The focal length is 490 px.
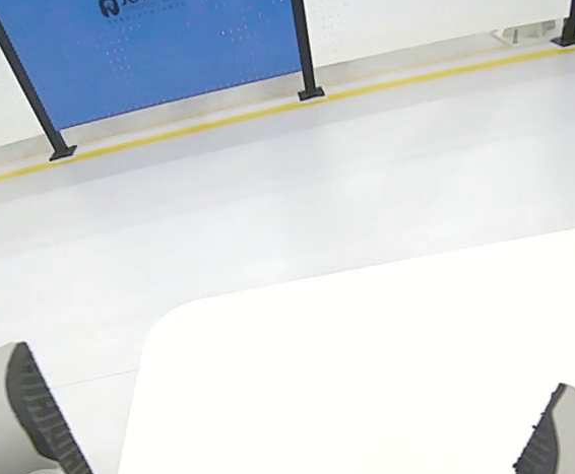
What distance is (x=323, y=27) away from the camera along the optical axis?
2.73 meters

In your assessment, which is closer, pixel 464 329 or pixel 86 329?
pixel 464 329

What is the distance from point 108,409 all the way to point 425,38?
2.47 m

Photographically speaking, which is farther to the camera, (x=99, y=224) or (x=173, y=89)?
(x=173, y=89)

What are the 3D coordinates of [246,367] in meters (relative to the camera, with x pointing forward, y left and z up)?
(0.370, 0.032, -0.100)

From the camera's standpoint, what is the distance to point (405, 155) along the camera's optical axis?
2088 millimetres

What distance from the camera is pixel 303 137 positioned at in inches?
94.39

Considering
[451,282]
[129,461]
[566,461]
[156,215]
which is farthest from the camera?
[156,215]

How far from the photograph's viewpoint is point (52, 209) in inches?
88.60

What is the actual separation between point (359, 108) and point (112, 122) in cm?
131.6

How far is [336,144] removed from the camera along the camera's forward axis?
228.6 cm

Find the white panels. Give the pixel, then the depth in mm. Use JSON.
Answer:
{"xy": [375, 12], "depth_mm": 2725}

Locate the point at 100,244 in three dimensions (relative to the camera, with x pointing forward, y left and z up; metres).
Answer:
(1.911, 0.715, -0.026)

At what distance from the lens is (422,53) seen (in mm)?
2900

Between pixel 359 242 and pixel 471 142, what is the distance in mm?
785

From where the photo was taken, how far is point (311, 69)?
281.4cm

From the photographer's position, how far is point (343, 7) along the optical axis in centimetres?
269.6

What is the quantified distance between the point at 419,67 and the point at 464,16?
311mm
